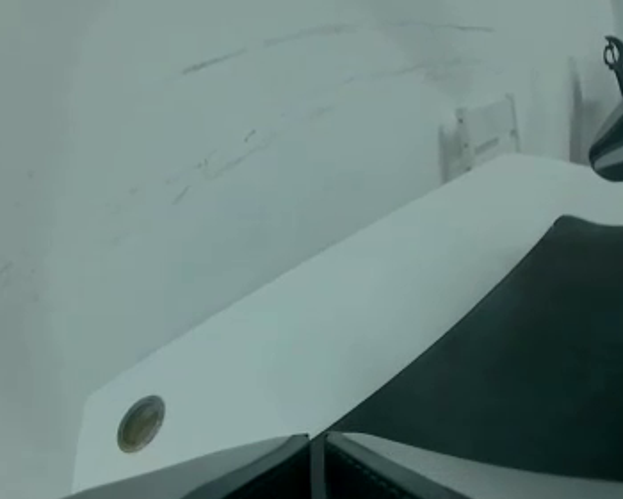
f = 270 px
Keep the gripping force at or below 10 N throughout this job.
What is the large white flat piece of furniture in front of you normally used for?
Working or placing things on
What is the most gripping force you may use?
10 N
Please determine how far apart pixel (x=116, y=277) and the round cap at pixel (x=141, y=421) are. Use a full sentence.
distance from pixel (x=116, y=277) to the round cap at pixel (x=141, y=421) is roughly 9.9 in
Going by depth from the camera, is pixel (x=488, y=114) the nearer one relative to the round cap at pixel (x=141, y=421)? (Y/N)
N
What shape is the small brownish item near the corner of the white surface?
Round
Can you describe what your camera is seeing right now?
A white table with a dark mat and a small round item on it stands by a scuffed pale wall, with the tips of a gripper visible at the bottom edge.
